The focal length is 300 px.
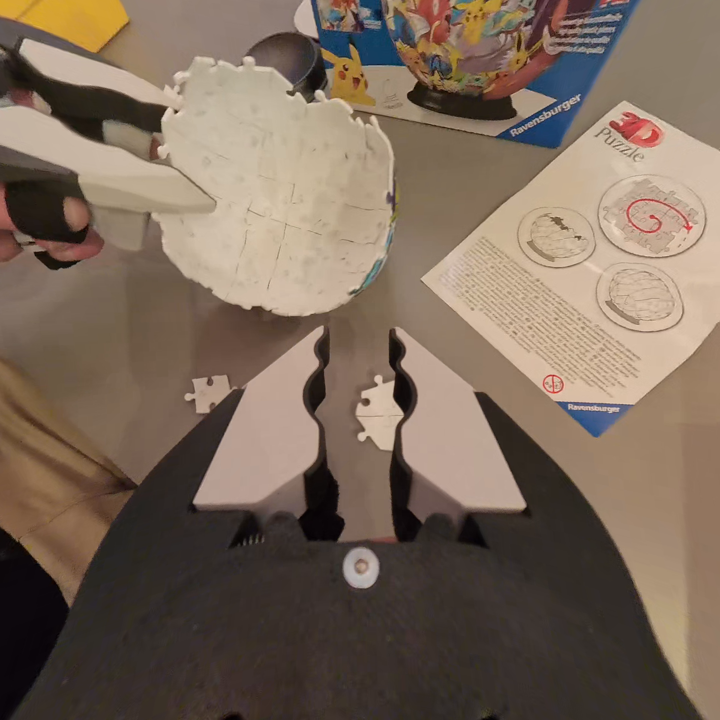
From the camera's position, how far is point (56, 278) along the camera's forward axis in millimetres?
267

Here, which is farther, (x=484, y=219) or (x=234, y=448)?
(x=484, y=219)

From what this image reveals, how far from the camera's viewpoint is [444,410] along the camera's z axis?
0.087m

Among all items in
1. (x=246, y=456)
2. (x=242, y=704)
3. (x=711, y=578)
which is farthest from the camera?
(x=711, y=578)

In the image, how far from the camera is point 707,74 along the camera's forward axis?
0.739 feet

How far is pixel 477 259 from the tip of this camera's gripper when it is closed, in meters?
0.121

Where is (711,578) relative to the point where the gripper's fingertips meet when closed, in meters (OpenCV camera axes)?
(0.182, 0.129, 0.005)

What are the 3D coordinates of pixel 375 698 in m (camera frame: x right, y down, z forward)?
(0.002, 0.042, 0.038)

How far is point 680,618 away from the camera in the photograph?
15.5 centimetres

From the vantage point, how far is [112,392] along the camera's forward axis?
233 mm

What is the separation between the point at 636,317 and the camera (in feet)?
0.625

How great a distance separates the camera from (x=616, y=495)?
17.2cm

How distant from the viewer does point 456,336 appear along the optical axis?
207 mm

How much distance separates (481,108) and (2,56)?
0.273 m

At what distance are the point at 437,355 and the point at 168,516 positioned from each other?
17.5 centimetres

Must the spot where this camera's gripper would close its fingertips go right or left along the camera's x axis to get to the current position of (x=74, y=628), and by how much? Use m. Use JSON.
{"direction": "left", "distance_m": 0.044}

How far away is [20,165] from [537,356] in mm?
276

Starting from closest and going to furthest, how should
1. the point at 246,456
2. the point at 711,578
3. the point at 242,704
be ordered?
the point at 242,704
the point at 246,456
the point at 711,578

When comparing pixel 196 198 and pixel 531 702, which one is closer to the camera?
pixel 531 702

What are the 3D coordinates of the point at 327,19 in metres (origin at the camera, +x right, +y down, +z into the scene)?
(-0.023, -0.236, 0.209)

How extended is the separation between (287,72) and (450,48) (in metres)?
0.153

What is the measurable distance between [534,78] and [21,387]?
46.7 centimetres

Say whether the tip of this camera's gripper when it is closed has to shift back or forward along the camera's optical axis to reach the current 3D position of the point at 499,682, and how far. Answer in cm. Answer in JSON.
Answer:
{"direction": "back", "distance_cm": 11.4}

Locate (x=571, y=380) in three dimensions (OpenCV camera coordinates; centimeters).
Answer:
(13.3, 1.3, 19.0)

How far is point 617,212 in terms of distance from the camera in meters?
0.210

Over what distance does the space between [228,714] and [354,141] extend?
0.213m
